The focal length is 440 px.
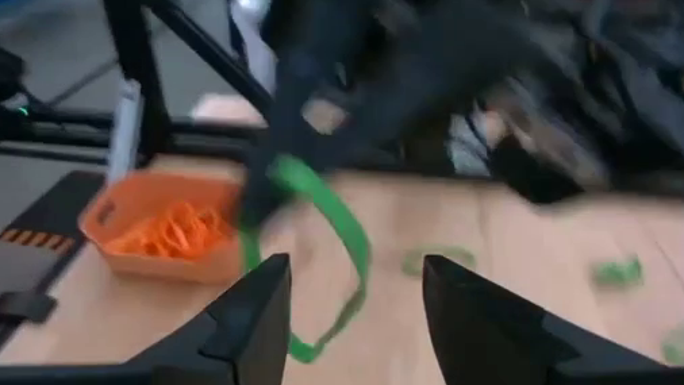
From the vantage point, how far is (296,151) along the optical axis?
100mm

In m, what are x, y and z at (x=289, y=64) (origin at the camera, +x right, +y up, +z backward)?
(-0.013, 0.031, -0.105)

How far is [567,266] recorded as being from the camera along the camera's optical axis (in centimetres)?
45.7

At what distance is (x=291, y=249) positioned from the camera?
0.459m

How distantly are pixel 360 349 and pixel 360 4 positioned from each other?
31.4cm

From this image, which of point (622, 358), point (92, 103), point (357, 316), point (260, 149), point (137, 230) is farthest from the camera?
point (92, 103)

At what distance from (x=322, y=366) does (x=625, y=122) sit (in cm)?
29.1

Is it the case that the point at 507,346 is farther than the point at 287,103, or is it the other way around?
the point at 287,103

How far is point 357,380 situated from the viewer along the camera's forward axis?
346 millimetres

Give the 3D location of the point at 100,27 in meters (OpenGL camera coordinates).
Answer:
(-1.956, 1.337, -3.434)

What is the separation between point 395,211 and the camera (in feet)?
1.693

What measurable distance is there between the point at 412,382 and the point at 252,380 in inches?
12.21

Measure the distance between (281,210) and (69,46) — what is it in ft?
12.332

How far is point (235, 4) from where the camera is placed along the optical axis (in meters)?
2.116

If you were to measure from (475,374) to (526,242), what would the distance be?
17.39 inches

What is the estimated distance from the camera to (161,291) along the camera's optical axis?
0.404 metres

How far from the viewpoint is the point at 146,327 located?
0.371 metres

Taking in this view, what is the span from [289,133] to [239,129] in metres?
0.536

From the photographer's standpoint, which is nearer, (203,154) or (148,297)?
(148,297)

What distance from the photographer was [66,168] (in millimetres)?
1964

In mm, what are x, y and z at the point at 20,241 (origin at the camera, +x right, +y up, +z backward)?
(-1212, -183, -1567)

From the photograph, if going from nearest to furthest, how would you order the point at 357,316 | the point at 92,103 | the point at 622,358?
1. the point at 622,358
2. the point at 357,316
3. the point at 92,103

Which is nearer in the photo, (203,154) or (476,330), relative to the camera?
(476,330)
